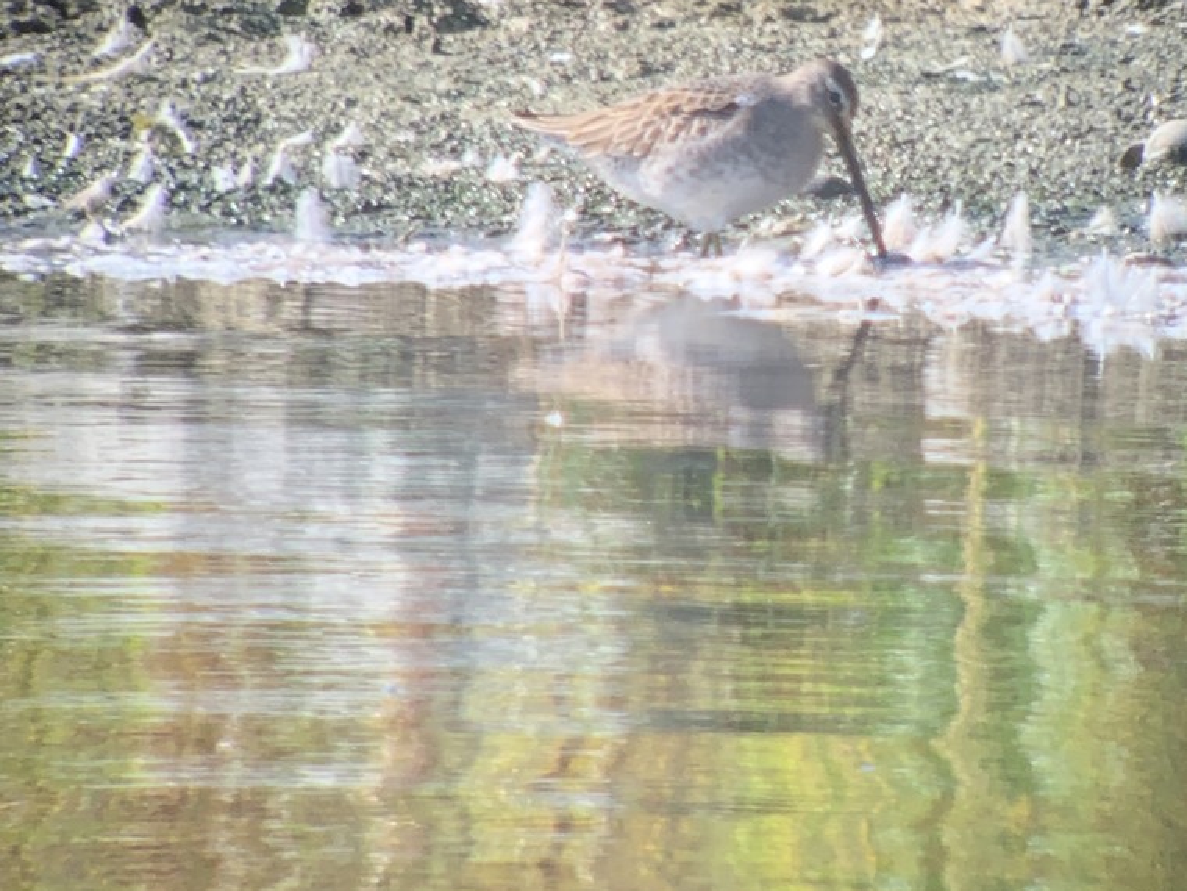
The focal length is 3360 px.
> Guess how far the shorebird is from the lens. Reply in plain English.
Maybe 1.89m.
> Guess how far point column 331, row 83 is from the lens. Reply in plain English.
Maybe 2.13m.
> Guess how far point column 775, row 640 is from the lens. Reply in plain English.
Maybe 1.23m.
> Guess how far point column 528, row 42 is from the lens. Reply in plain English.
Maybe 2.23m.
